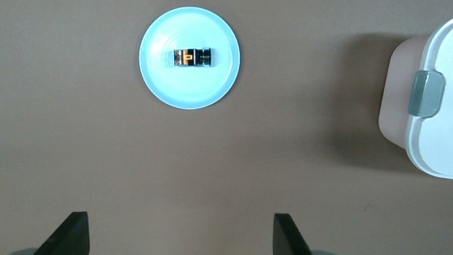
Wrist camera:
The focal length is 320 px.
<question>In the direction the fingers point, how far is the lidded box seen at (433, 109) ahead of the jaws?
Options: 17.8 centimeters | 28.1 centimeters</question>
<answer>28.1 centimeters</answer>
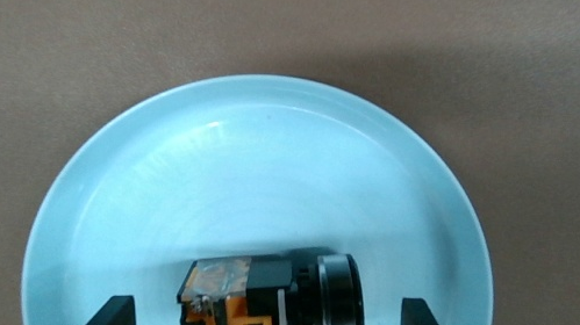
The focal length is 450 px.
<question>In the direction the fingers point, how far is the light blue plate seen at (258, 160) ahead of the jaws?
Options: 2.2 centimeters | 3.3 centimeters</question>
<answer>2.2 centimeters</answer>
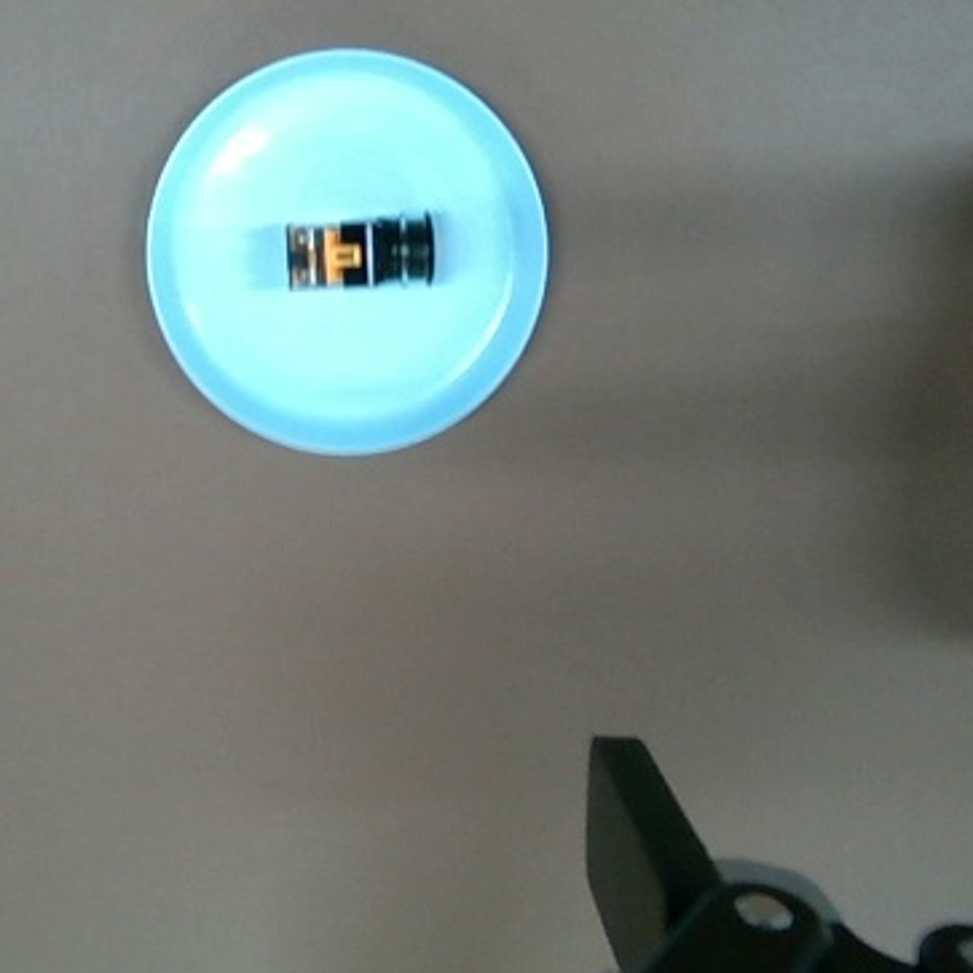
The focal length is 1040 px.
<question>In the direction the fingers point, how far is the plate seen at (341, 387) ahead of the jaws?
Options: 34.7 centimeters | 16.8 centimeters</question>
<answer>34.7 centimeters</answer>
